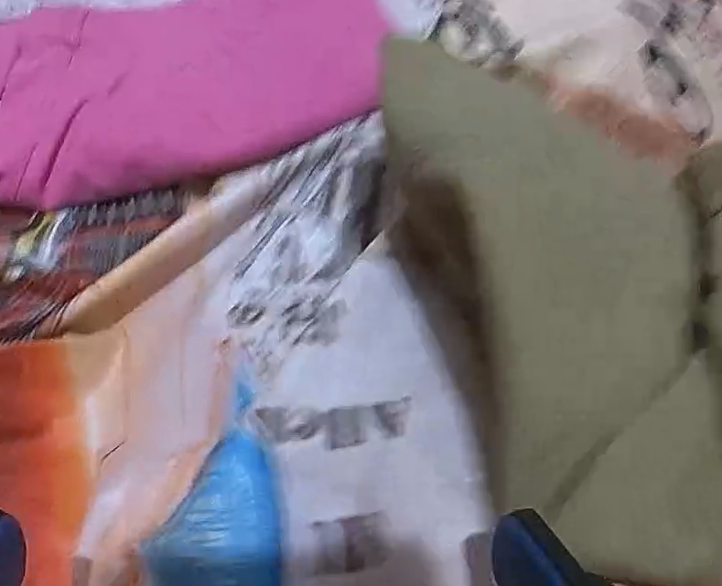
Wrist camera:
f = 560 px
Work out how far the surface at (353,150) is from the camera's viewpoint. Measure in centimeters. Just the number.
24.5
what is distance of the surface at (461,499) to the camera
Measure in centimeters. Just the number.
14.0
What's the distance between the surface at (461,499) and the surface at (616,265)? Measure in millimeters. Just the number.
81
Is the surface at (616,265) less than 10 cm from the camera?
No.
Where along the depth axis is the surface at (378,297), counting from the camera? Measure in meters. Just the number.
0.186
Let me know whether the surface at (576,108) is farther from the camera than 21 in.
No.
